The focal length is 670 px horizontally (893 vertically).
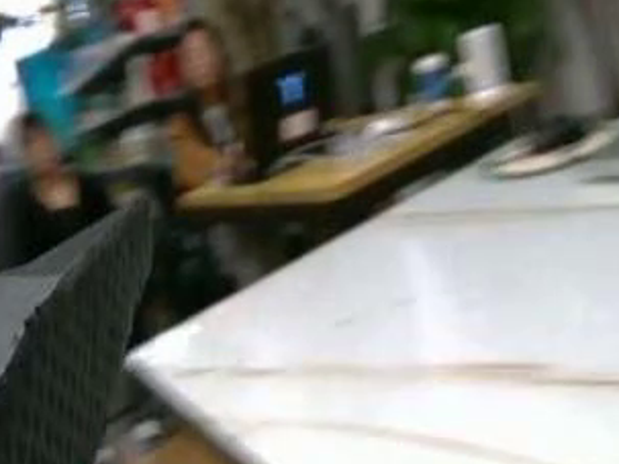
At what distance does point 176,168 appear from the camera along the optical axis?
2694 mm

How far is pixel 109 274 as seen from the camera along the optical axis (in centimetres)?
10.8

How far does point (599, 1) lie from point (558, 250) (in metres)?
2.19

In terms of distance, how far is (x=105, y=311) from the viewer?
0.11m

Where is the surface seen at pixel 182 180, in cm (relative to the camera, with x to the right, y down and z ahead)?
(-49.6, -15.5, 268.6)

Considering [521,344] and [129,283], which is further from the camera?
[521,344]

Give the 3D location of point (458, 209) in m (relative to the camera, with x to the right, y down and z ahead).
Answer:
(0.213, -0.025, 0.928)

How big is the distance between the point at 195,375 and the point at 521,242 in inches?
14.90

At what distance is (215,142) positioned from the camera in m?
2.70

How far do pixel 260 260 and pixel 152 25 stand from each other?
46.43 inches

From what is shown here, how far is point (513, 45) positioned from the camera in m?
2.93

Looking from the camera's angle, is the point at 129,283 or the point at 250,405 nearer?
the point at 129,283

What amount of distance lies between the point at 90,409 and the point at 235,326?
73.9cm

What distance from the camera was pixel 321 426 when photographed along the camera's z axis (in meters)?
0.54

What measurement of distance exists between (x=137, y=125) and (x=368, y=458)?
9.653ft

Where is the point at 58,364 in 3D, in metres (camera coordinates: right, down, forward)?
(-0.034, 0.013, 0.093)

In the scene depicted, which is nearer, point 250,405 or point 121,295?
point 121,295

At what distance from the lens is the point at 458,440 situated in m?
0.45

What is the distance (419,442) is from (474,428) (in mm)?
40

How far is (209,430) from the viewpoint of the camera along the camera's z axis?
61.0cm

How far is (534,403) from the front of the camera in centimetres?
45.2
